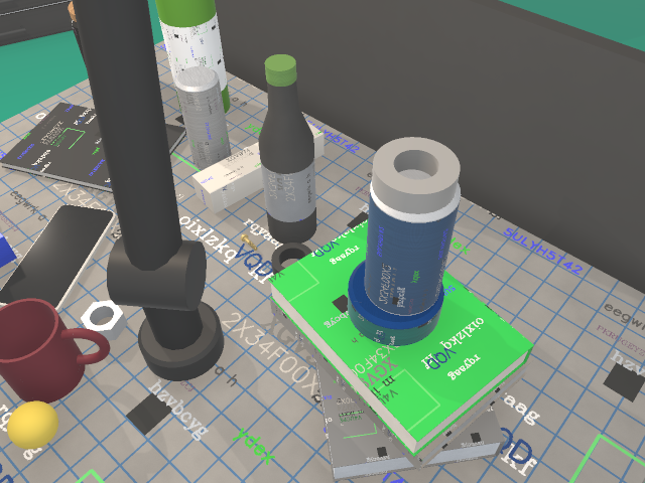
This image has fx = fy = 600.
The camera sees the book at [403, 374] at a depth of 20.0in.
The camera sees pixel [453, 355] at a depth of 20.5in.
The camera sees pixel [213, 131] at a depth of 30.2in.
The camera sees the can at [204, 115] at a depth of 29.4in.
The camera sees the mug at [47, 362] at a depth of 21.9in.
